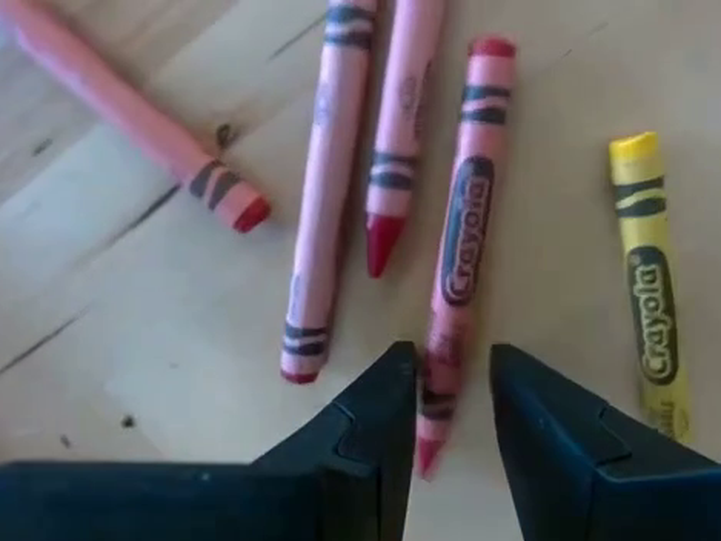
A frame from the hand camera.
In a 1x2 grid whose cells are indexed by increasing x, which cell contains the yellow crayon at (651, 292), column 0 or column 1?

column 1

If the red crayon at (460, 263) were exchanged with the yellow crayon at (651, 292), would the red crayon at (460, 263) have to travel rightward in the camera's view?

yes

